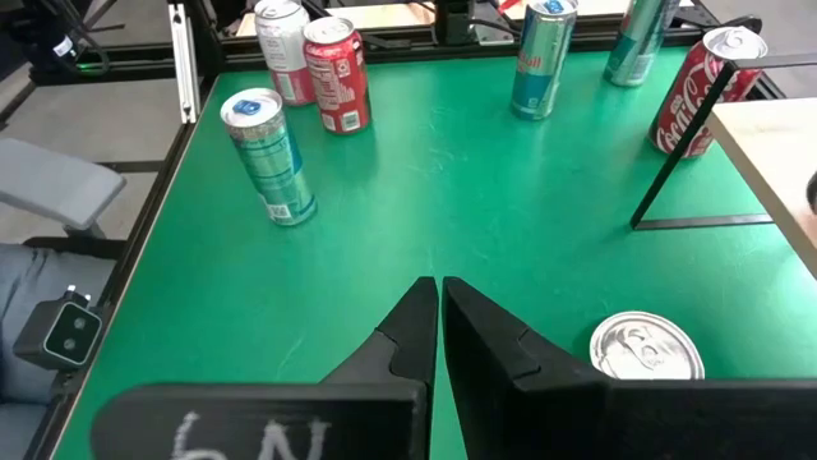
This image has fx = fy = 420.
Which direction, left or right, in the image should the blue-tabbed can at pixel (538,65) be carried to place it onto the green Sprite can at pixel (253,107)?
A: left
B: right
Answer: A
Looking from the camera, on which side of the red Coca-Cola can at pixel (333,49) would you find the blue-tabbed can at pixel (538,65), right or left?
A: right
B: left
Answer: A
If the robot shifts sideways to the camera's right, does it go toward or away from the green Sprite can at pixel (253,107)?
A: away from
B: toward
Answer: A
